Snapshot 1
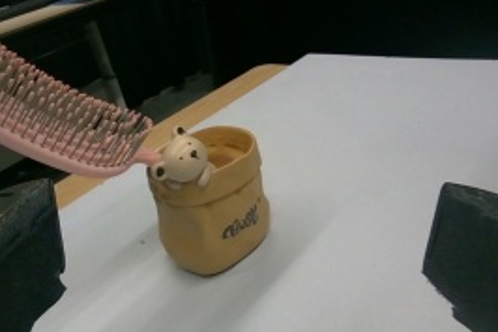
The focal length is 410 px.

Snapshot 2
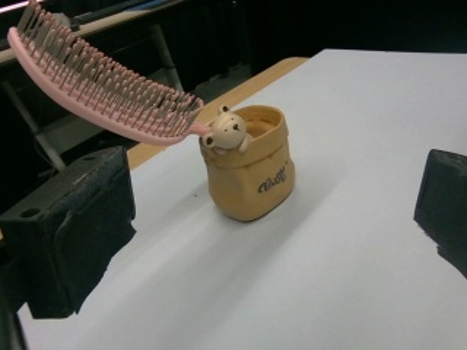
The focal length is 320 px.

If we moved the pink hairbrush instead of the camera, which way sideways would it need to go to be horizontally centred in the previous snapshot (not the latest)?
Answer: right
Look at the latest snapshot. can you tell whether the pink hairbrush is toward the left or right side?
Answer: left
